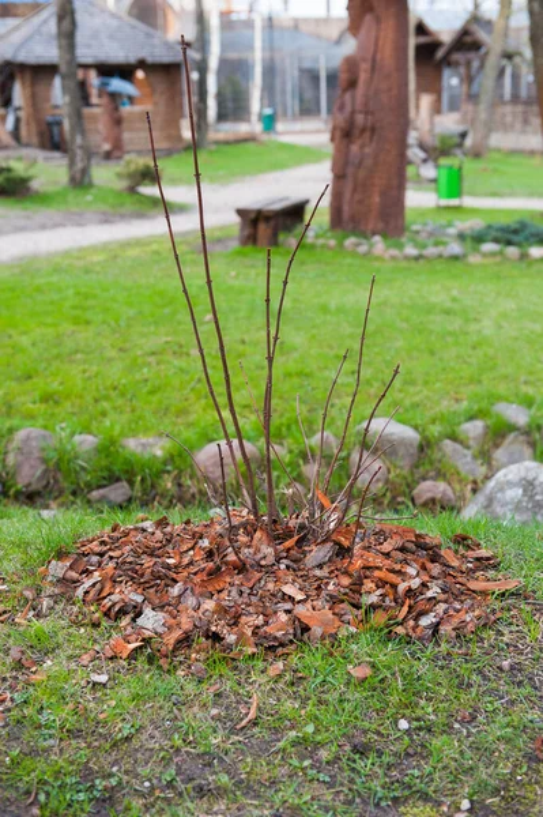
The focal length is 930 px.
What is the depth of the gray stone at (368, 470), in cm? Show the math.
Edges: (370, 452), (370, 491)
Actual span: about 24.1 cm
Span in the image = 491 - 452 = 39 px
Depth = focal length * actual span / span in the image = 930 * 24.1 / 39 = 574.7 cm
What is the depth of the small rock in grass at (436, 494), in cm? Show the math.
Edges: (412, 493), (455, 496)
Actual span: about 26.2 cm
Span in the image = sqrt((455 - 412)^2 + (496 - 493)^2) = 43 px
Depth = focal length * actual span / span in the image = 930 * 26.2 / 43 = 566.7 cm
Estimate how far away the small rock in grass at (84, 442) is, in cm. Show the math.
Edges: (72, 442), (98, 442)
Actual span: about 16.3 cm
Span in the image = 98 - 72 = 26 px
Depth = focal length * actual span / span in the image = 930 * 16.3 / 26 = 583.0 cm
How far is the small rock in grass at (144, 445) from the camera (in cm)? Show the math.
Edges: (121, 443), (166, 445)
Actual span: about 28.2 cm
Span in the image = sqrt((166 - 121)^2 + (445 - 443)^2) = 45 px
Depth = focal length * actual span / span in the image = 930 * 28.2 / 45 = 582.8 cm
